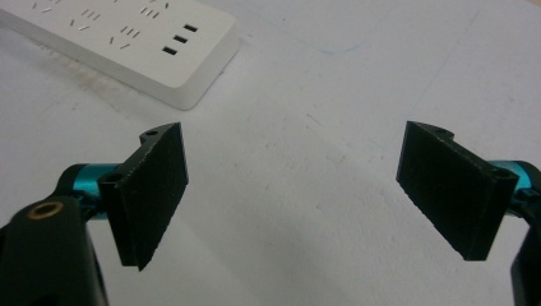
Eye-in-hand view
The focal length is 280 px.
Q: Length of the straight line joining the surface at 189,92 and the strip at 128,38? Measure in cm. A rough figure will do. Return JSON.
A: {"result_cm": 7}
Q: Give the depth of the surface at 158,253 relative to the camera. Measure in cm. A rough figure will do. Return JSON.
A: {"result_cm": 18}
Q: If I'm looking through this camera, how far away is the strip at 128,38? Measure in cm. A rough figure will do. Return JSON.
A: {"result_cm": 22}
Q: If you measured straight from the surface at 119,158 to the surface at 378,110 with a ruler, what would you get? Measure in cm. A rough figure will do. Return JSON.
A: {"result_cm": 21}
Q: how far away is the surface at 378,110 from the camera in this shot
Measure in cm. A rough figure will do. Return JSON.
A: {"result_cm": 23}
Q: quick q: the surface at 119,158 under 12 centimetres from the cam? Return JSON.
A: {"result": false}
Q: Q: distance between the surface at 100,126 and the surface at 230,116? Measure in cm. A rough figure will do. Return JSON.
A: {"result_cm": 10}
